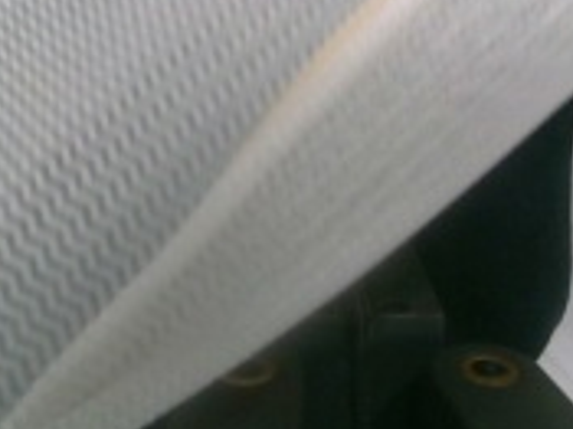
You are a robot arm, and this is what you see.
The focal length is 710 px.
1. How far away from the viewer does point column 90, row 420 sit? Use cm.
Maybe 6.2 centimetres.
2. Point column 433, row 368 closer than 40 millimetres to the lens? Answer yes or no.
No
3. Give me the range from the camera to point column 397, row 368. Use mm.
75 millimetres or so.
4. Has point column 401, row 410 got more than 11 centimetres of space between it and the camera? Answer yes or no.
No
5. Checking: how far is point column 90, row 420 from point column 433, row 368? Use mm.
33 millimetres
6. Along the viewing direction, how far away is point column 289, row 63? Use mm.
Around 62 millimetres.
